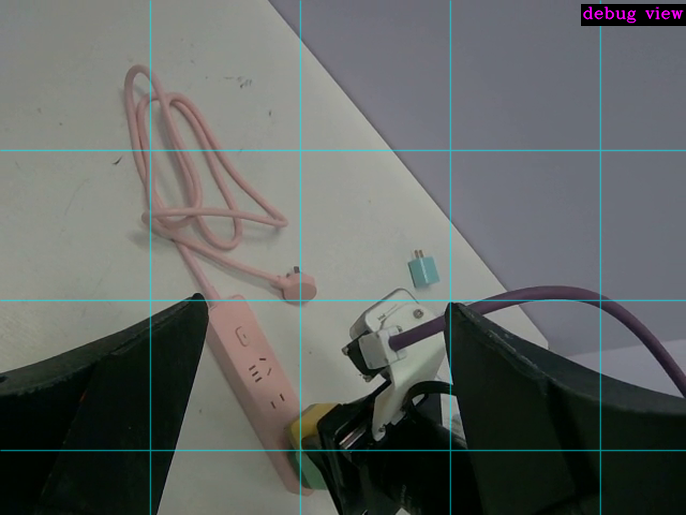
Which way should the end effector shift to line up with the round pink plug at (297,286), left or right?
left
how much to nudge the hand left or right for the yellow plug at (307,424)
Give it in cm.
left 2.4 centimeters
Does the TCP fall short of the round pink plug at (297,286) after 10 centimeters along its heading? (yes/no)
yes
